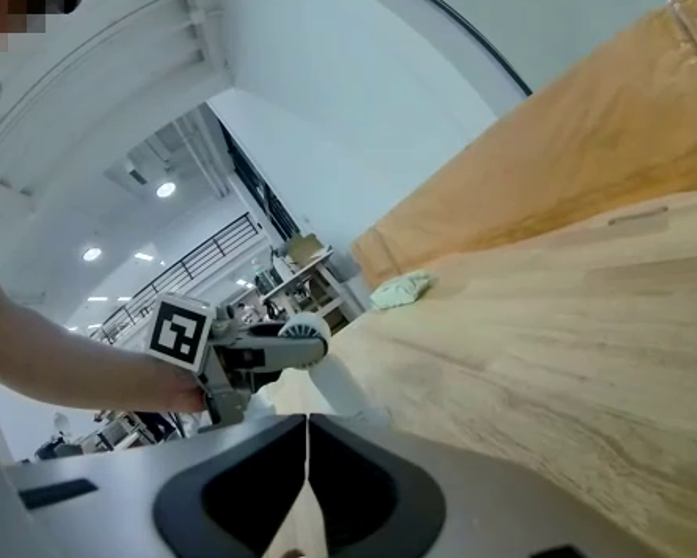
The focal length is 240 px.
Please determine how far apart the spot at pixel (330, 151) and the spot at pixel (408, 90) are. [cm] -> From the spot at pixel (330, 151) to the spot at pixel (408, 90) it is 65.7cm.
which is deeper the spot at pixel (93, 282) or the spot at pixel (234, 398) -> Comparing how far the spot at pixel (93, 282) and the spot at pixel (234, 398) are from the camera, the farther is the spot at pixel (93, 282).
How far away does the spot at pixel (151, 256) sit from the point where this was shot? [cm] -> The range from the camera to the spot at pixel (151, 256) is 438.8cm.
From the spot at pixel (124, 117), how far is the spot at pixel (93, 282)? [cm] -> The 3D distance between the spot at pixel (124, 117) and the spot at pixel (93, 282) comes to 507.5cm.
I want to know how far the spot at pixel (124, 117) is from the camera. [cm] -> The distance from the camera to the spot at pixel (124, 117) comes out to 115.8cm.
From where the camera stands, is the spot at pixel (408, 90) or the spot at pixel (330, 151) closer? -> Between the spot at pixel (330, 151) and the spot at pixel (408, 90), the nearer to the camera turns out to be the spot at pixel (408, 90).
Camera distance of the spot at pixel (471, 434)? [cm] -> The spot at pixel (471, 434) lies at roughly 19.0cm from the camera.
